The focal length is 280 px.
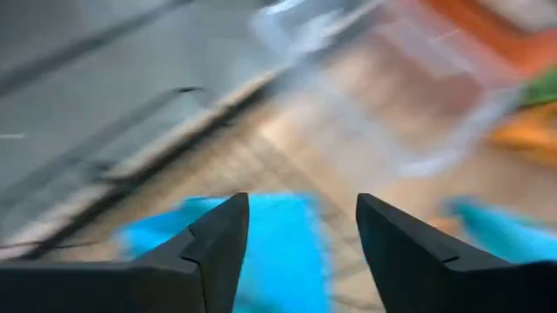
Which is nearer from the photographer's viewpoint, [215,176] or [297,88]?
[215,176]

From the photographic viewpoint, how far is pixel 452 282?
0.057 m

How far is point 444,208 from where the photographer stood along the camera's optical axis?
410mm

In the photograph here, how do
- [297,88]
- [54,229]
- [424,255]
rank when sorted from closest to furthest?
[424,255]
[54,229]
[297,88]

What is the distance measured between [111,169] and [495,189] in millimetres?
564

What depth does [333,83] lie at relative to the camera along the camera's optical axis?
0.487 m

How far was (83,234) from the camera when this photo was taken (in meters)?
0.342

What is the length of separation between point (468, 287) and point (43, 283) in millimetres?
68

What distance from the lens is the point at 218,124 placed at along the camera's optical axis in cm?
42.5

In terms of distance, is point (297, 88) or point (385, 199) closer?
point (385, 199)

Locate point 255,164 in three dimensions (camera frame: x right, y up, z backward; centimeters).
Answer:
(-3.6, -0.9, -40.6)

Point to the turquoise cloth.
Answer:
(287,252)

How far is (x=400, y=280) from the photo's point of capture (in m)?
0.076

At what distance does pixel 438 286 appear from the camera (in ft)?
0.200

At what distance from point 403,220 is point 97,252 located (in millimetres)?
373

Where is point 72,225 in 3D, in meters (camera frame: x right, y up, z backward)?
(-0.256, -0.082, -0.343)

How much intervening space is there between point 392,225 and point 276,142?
1.154 ft

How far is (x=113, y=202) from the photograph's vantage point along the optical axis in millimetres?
362
